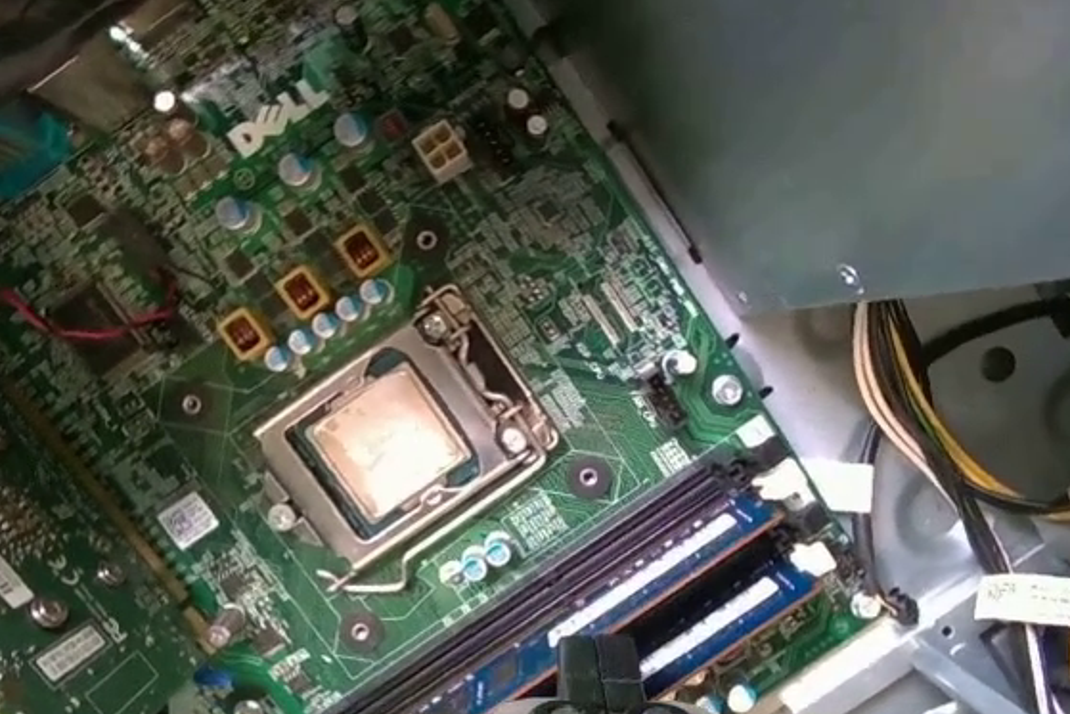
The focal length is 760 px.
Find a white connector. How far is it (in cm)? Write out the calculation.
Location: (441, 146)
Edges: (429, 128), (457, 174)
Size in the image = sqrt((457 - 429)**2 + (174 - 128)**2) = 54 px
Physical size ~ 1.2 cm
Distance from the camera = focal length * physical size / size in the image = 760 * 1.2 / 54 = 16.9 cm
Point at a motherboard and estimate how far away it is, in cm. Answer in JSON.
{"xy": [343, 404], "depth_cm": 19.4}
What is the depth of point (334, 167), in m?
0.192
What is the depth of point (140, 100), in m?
0.188
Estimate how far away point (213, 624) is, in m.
0.196
